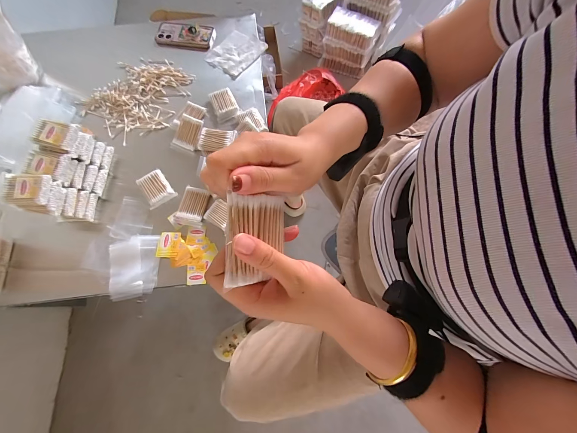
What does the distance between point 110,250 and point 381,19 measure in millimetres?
1295

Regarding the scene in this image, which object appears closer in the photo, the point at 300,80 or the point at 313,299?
the point at 313,299

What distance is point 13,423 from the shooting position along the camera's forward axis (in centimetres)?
81.0

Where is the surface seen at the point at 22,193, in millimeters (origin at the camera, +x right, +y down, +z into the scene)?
(-482, -41, 479)

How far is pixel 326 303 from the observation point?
0.22 metres

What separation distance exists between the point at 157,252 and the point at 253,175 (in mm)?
444

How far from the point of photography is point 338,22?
3.698 feet

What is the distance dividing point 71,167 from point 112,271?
22.9 cm

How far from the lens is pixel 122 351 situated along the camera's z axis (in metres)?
0.91

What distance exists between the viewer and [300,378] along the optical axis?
40.3 centimetres

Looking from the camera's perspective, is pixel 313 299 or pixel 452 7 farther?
pixel 452 7

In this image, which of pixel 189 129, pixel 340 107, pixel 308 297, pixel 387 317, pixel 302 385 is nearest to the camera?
pixel 308 297

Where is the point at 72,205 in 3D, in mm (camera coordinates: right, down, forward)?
(-440, -21, 540)

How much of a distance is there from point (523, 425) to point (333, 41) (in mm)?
1295

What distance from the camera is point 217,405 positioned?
83.7 cm

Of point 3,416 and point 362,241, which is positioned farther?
point 3,416

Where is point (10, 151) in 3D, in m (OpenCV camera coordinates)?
(-0.604, -0.141, 0.575)

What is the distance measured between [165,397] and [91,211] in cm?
66.5

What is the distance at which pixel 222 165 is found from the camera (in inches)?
7.67

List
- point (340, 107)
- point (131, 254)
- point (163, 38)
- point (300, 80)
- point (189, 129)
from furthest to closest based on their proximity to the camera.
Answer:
point (300, 80) → point (163, 38) → point (189, 129) → point (131, 254) → point (340, 107)

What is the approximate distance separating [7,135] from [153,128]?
28.7cm

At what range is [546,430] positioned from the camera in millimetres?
194

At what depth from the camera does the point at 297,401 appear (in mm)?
416
